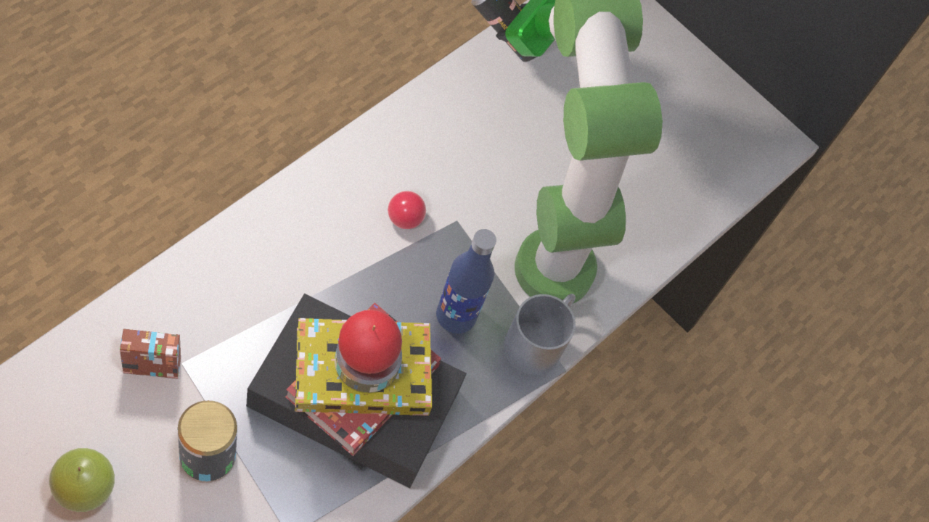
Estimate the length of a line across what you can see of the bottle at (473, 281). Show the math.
Real span ≈ 5.8 cm
Edges: (449, 272), (489, 288)
Span in pixels = √((489 - 449)² + (288 - 272)²) = 43 px
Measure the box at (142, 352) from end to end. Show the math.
Real span ≈ 7.8 cm
Edges: (120, 350), (180, 356)
Span in pixels = √((180 - 120)² + (356 - 350)²) = 60 px
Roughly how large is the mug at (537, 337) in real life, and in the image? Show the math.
Real span ≈ 11.7 cm
Edges: (521, 371), (557, 298)
Span in pixels = √((557 - 521)² + (371 - 298)²) = 81 px
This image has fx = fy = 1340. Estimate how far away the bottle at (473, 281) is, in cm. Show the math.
Depth = focal length × real span / span in pixels = 1340 × 5.8 / 43 = 180.7 cm
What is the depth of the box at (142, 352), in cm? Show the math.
Depth = focal length × real span / span in pixels = 1340 × 7.8 / 60 = 174.2 cm
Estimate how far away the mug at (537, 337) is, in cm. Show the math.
Depth = focal length × real span / span in pixels = 1340 × 11.7 / 81 = 193.6 cm
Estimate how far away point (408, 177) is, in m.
2.041
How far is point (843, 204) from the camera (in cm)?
304.6
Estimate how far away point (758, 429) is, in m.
2.748
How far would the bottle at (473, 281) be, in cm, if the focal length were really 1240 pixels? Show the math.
Depth = focal length × real span / span in pixels = 1240 × 5.8 / 43 = 167.3 cm
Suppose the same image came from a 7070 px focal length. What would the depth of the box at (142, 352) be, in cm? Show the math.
Depth = focal length × real span / span in pixels = 7070 × 7.8 / 60 = 919.1 cm
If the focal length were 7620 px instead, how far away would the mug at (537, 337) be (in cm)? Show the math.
Depth = focal length × real span / span in pixels = 7620 × 11.7 / 81 = 1100.7 cm
